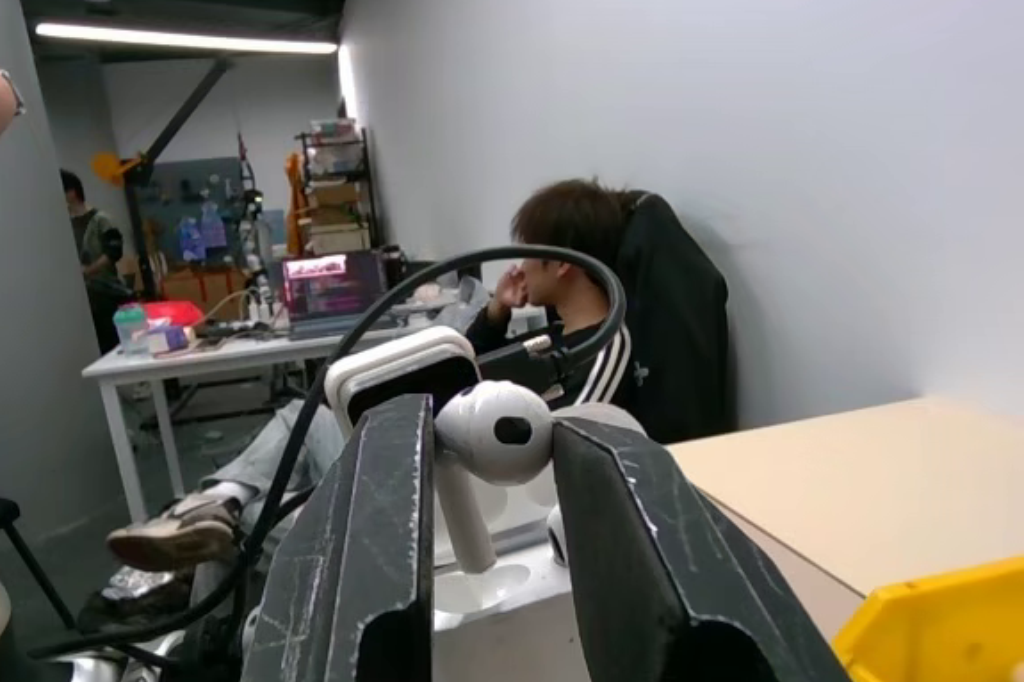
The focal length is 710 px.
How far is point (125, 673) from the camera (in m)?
0.305
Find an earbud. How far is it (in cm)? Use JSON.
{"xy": [495, 426], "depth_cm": 10.1}
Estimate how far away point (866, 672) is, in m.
0.335
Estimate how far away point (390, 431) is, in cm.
8.3
